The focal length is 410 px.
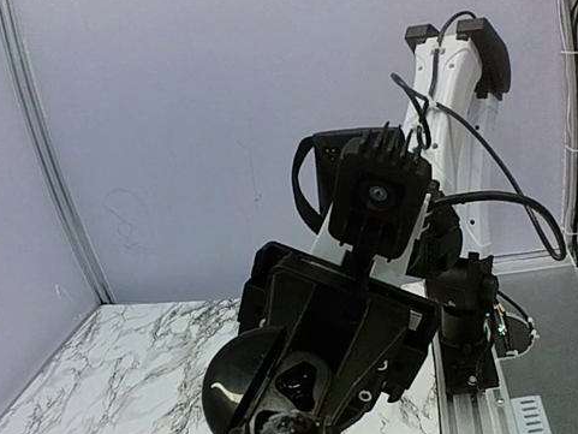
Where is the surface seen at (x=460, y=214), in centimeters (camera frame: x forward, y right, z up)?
(42.5, 19.1, 0.4)

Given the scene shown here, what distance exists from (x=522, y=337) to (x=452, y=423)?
0.587 ft

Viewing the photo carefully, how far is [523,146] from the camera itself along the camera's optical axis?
1.961 feet

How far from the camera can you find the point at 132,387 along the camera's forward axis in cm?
57.4

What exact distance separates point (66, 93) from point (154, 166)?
0.839ft

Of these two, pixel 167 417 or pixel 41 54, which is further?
pixel 41 54

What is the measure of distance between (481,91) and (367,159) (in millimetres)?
341

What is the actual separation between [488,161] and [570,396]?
0.995ft

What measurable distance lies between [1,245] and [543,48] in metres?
1.029

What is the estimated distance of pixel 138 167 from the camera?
766 millimetres

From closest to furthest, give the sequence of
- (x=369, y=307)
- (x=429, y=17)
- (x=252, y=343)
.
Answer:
(x=252, y=343) → (x=369, y=307) → (x=429, y=17)

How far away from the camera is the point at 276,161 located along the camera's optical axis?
70.5cm

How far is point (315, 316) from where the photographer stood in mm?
187

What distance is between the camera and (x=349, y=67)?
2.019ft

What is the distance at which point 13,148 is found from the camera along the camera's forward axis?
0.706 metres

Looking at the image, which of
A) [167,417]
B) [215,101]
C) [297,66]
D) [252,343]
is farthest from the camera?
[215,101]

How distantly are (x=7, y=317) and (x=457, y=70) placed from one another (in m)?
0.831

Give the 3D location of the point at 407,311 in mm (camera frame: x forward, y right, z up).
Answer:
(184, 57, -45)

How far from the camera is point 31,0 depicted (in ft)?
2.152

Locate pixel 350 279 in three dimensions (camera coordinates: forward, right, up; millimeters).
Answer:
(196, 30, -30)

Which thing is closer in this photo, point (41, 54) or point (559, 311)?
point (559, 311)

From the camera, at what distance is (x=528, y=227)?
64.6 cm

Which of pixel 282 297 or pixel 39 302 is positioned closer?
pixel 282 297
